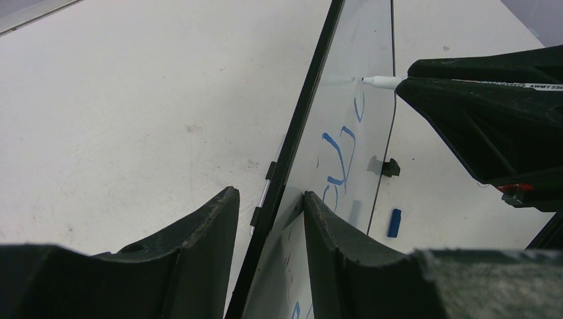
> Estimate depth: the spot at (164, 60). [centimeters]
Depth: 42.4 centimeters.
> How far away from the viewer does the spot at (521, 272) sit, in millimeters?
Estimated at 32 millimeters.
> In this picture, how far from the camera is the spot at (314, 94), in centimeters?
Its depth is about 14.3 centimeters.
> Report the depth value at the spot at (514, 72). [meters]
Roughly 0.145 meters.
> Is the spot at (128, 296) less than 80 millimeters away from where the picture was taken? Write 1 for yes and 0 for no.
1
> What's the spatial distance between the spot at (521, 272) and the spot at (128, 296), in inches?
I get 2.3 inches.
